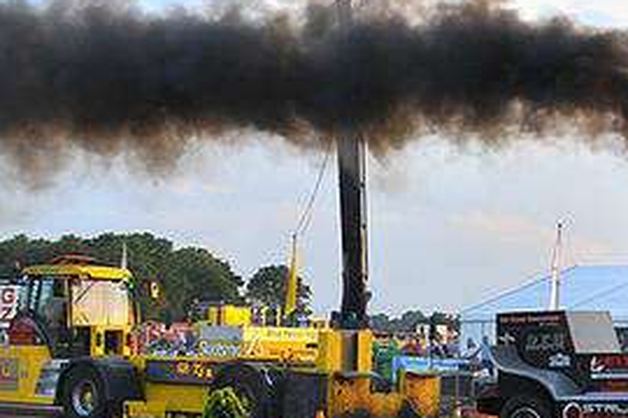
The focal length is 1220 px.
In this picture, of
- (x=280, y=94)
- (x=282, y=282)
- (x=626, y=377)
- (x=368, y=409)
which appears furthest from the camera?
(x=282, y=282)

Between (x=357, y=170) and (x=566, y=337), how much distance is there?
33.0 feet

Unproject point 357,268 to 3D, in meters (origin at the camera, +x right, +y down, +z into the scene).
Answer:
(0.98, 1.35, 27.76)

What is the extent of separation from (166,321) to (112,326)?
87.4 inches

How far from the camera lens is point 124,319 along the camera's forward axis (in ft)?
82.1

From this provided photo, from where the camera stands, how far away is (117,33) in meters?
25.1

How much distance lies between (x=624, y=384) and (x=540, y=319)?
1690mm

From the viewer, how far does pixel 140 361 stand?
75.6 feet

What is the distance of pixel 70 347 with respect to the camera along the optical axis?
24216 mm

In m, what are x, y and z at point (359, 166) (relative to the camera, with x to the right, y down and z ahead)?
(0.99, -0.93, 26.53)

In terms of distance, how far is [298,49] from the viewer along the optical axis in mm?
24683

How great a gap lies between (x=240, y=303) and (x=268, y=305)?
88cm

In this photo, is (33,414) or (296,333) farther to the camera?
(33,414)

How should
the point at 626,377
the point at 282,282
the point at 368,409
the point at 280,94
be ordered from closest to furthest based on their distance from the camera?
1. the point at 626,377
2. the point at 368,409
3. the point at 280,94
4. the point at 282,282

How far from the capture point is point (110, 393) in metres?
22.7

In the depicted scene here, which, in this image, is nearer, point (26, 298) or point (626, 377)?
point (626, 377)

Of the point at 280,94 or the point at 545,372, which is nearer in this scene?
the point at 545,372

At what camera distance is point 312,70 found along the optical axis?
24401 millimetres

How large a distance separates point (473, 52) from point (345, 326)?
6.53 m

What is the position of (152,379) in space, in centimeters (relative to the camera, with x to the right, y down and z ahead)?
(-293, 314, 2278)

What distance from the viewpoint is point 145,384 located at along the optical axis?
2291 centimetres

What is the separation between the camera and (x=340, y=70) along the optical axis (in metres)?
24.0

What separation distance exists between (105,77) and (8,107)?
6.43ft
